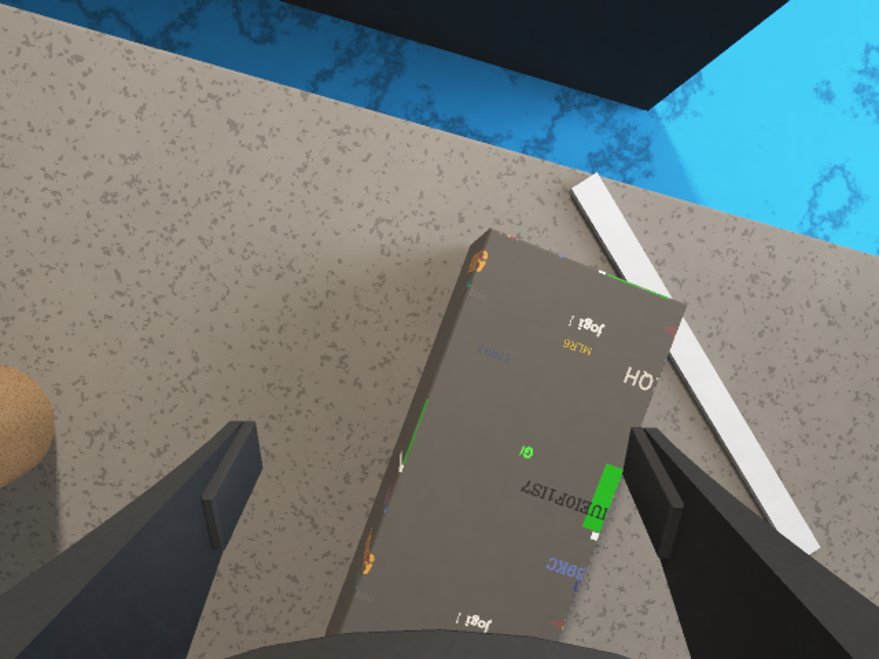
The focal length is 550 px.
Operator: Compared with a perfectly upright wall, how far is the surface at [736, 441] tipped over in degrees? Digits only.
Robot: 90
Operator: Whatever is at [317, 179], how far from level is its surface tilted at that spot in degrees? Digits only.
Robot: 0
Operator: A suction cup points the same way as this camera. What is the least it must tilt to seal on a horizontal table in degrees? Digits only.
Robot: 5
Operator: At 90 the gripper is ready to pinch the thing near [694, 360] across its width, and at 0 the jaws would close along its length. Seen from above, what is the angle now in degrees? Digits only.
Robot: 57
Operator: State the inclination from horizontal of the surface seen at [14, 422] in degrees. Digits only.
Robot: 85
